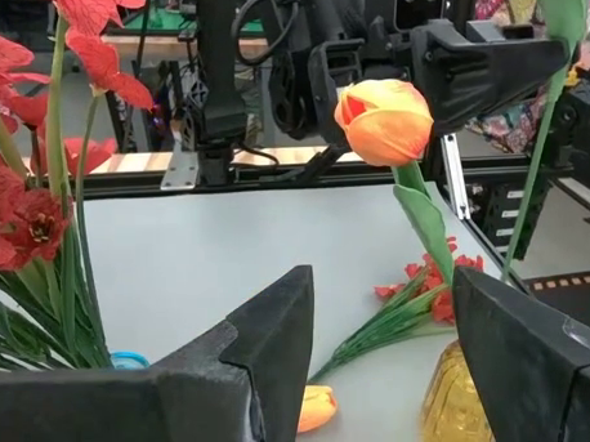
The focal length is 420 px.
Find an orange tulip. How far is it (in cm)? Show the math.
Pixel: (383, 112)
Edge pixels: (383, 80), (383, 165)
Size in the image = 165 - 80 = 85 px
Real size ≈ 3.3 cm
Depth = focal length × real size / size in the image = 420 × 3.3 / 85 = 16.3 cm
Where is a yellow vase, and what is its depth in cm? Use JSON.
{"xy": [454, 420], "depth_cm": 32.0}
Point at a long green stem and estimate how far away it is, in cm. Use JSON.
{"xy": [56, 166], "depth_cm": 14.5}
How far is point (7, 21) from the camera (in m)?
3.212
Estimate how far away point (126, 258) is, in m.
0.520
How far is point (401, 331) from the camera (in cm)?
43.8
